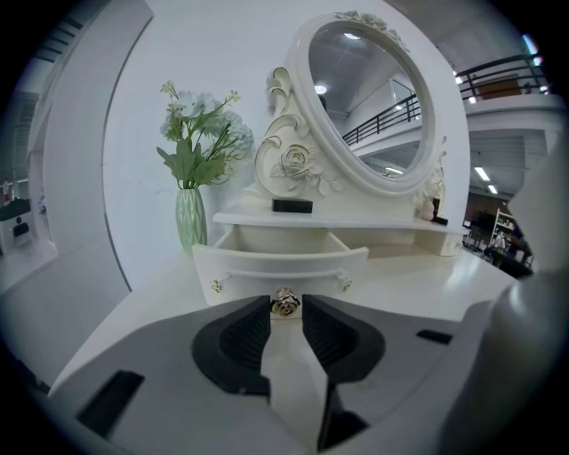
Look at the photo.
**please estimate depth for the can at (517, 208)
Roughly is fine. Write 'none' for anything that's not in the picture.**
none

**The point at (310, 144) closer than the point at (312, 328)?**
No.

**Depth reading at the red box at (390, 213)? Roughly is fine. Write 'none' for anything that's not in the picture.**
none

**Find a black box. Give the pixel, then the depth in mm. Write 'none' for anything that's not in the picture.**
(291, 206), 206 mm

